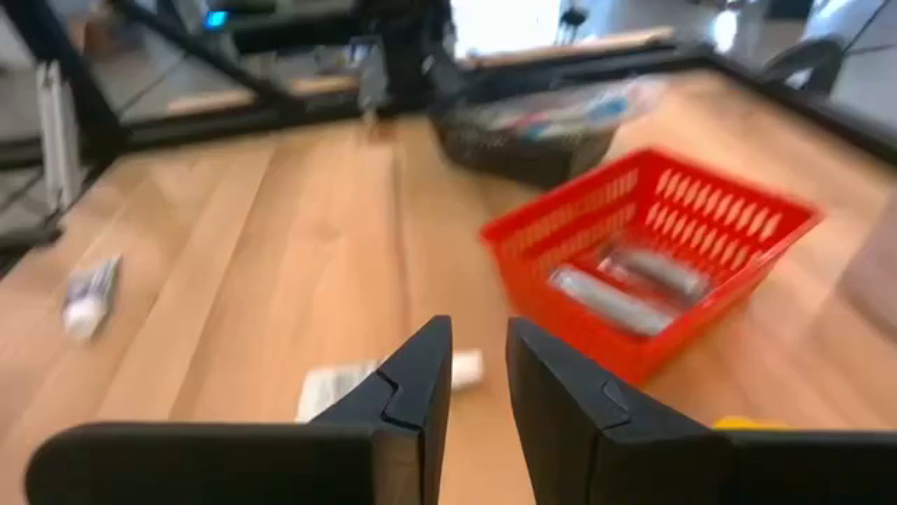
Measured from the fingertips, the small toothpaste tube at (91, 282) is 348 mm away.
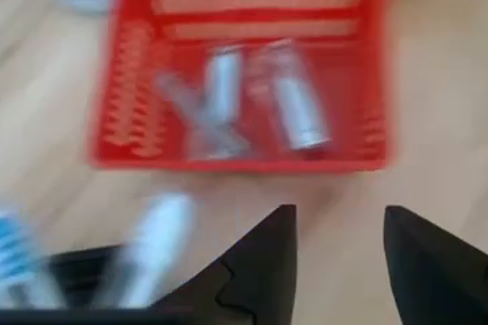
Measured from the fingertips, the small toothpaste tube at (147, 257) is 118 mm away.
